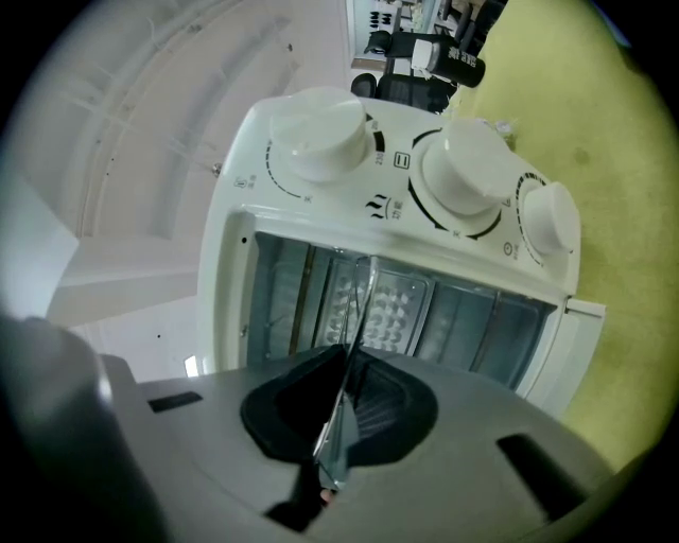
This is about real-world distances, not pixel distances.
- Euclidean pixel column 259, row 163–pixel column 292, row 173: 2.0cm
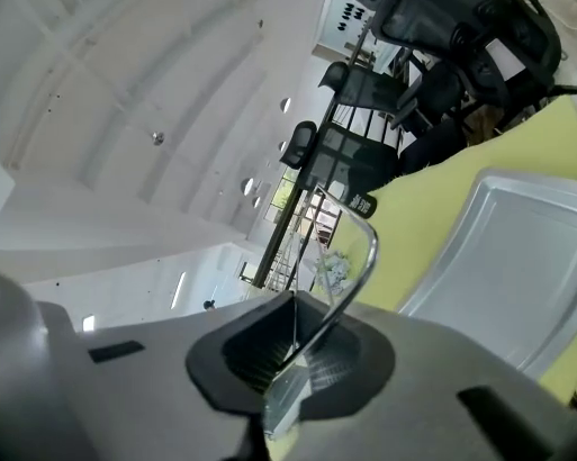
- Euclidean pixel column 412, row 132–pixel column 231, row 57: 427.8cm
